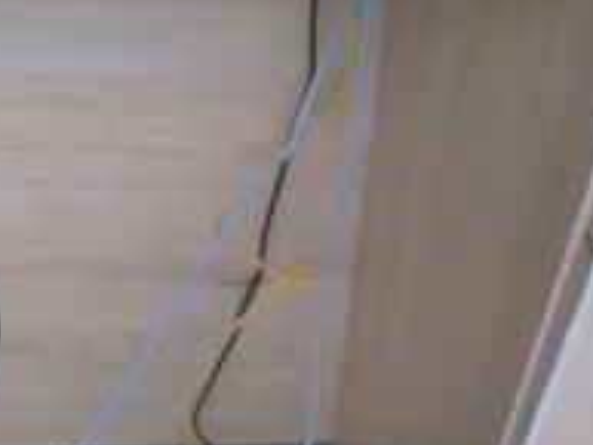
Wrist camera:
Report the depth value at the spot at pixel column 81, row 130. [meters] about 0.963 meters
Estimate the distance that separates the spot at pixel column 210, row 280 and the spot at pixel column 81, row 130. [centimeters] about 22.1 centimeters
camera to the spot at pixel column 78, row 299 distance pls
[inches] about 43.5 inches
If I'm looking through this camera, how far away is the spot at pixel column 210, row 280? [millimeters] about 1093 millimeters
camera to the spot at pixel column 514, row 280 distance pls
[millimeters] about 478 millimeters
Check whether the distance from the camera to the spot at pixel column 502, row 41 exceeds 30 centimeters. yes
